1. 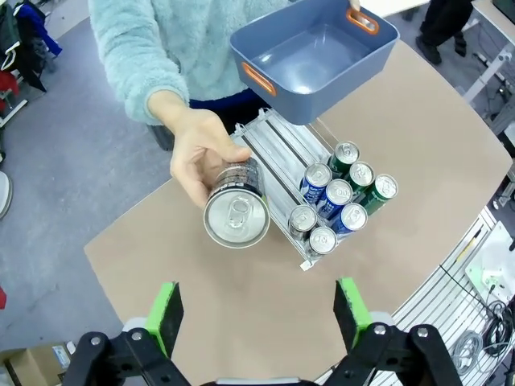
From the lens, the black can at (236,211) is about 0.221 m away.
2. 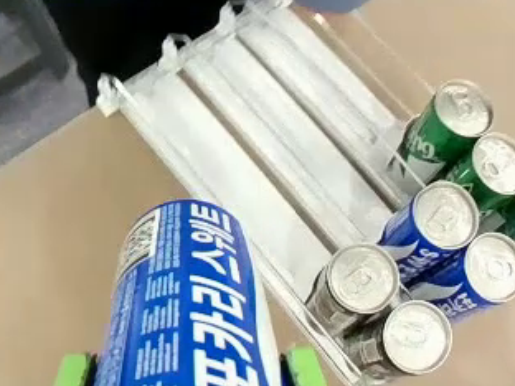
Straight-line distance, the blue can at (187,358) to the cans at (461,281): 0.333 m.
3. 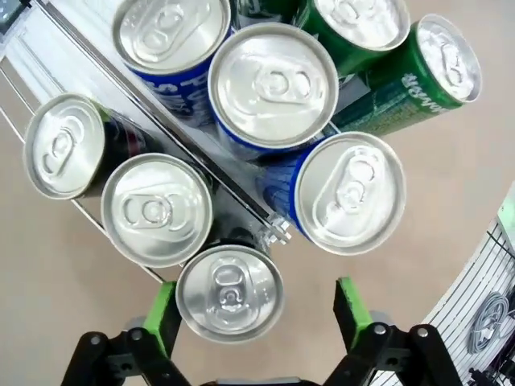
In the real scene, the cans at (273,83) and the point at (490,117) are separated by 0.351 m, point to point.
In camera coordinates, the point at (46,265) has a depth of 0.237 m.
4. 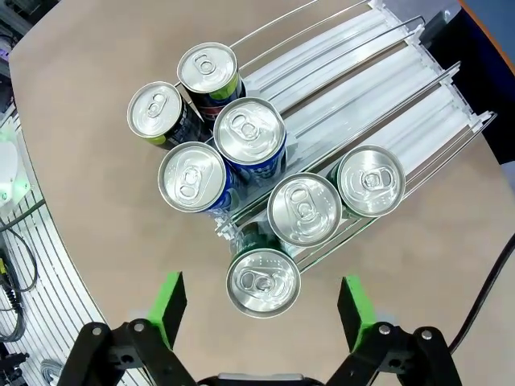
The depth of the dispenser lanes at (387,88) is 0.330 m.
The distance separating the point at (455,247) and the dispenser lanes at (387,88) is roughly 0.226 m.
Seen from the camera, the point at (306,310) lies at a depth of 0.326 m.
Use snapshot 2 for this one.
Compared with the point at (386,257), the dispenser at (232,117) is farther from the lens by 0.159 m.
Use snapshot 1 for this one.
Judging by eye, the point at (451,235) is 0.633 m from the camera.
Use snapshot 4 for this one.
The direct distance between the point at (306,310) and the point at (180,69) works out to 0.293 m.
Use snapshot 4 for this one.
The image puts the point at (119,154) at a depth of 0.360 m.
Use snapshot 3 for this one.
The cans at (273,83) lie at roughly 0.108 m from the camera.
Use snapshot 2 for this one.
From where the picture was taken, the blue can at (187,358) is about 0.119 m away.
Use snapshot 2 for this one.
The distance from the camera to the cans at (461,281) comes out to 0.409 m.
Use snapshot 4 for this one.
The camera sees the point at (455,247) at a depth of 0.313 m.
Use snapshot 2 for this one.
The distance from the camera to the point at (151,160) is 0.559 m.
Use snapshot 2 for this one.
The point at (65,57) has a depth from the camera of 1.558 m.
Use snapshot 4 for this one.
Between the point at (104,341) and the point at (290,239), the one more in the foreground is the point at (104,341).
